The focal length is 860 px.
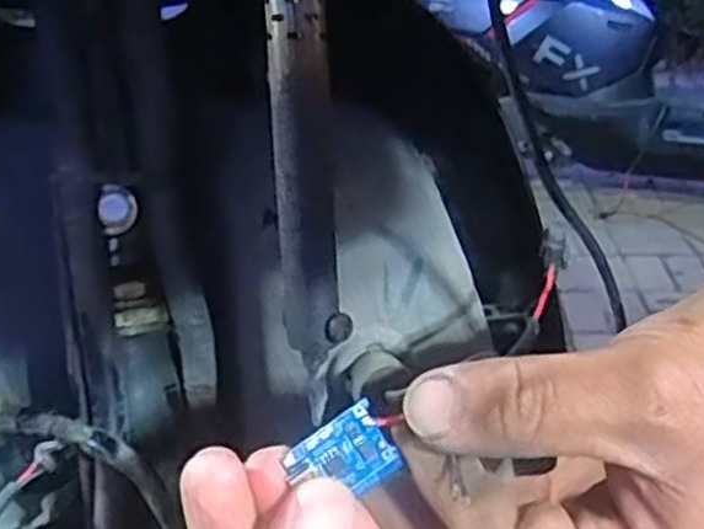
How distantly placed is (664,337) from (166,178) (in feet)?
0.72

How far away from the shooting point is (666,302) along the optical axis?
78.82 inches

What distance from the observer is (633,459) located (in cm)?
19.7

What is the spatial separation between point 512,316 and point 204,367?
13.5cm

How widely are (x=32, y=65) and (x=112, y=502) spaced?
0.615ft

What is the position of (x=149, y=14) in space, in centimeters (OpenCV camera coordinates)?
(-8.1, -10.0, 34.4)

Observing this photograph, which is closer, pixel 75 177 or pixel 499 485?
pixel 499 485

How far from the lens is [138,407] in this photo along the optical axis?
354 mm

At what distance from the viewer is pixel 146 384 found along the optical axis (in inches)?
14.06

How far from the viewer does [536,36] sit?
2.17m

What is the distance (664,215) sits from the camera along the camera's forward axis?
235.6 centimetres

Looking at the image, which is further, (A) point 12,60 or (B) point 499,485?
(A) point 12,60

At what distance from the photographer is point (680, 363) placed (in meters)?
0.20

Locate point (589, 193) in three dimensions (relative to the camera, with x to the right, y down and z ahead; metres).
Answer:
(0.675, -0.201, 2.438)

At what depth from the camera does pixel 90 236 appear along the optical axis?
332mm

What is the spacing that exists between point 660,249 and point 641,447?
2096 mm

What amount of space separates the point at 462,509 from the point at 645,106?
82.05 inches

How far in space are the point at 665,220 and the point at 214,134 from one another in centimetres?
217.8

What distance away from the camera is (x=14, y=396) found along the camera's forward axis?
402 millimetres

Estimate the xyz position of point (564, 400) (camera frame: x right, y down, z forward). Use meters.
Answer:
(0.049, 0.031, 0.197)

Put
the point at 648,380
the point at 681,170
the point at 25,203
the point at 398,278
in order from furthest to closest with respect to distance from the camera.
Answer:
the point at 681,170, the point at 25,203, the point at 398,278, the point at 648,380

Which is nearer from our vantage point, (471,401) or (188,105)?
(471,401)

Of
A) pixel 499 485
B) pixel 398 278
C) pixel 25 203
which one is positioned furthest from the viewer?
pixel 25 203
